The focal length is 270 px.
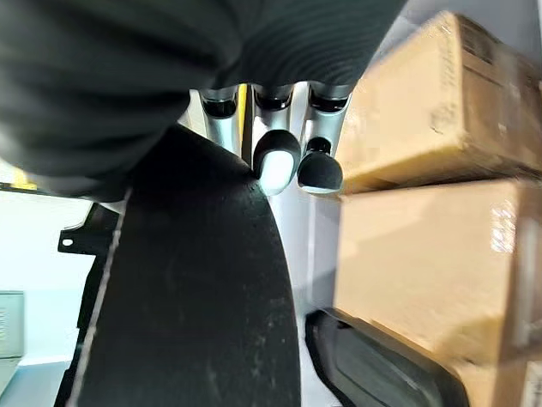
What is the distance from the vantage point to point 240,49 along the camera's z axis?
63mm

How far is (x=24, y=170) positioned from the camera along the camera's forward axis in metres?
0.06

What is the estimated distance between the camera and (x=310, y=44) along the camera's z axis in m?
0.07

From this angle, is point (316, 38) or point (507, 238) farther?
point (507, 238)

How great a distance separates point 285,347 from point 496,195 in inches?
14.01

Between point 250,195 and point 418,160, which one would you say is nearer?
point 250,195

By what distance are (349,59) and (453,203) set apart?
0.34 meters

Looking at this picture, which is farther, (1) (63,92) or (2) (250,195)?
(2) (250,195)

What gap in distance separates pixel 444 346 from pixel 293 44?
0.38 metres

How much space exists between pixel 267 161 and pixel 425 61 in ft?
1.20

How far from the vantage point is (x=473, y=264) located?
0.31 metres

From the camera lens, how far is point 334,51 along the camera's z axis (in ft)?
0.25

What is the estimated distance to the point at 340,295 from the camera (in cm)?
46.1

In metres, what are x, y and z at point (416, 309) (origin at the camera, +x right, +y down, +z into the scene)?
(0.186, 0.137, 0.354)

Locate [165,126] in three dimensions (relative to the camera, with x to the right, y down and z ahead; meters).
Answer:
(-0.025, -0.018, 0.065)

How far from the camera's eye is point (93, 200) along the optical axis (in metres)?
0.07

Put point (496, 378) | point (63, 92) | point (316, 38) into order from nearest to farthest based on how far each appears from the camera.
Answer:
1. point (63, 92)
2. point (316, 38)
3. point (496, 378)

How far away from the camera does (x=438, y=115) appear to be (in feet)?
1.11

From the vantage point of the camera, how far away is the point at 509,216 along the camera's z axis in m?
0.30

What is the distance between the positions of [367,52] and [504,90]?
0.39 metres

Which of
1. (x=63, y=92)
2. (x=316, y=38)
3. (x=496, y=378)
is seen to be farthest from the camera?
(x=496, y=378)

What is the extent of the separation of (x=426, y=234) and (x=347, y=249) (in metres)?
0.13

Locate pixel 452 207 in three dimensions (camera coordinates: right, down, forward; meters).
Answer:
(0.223, 0.005, 0.347)
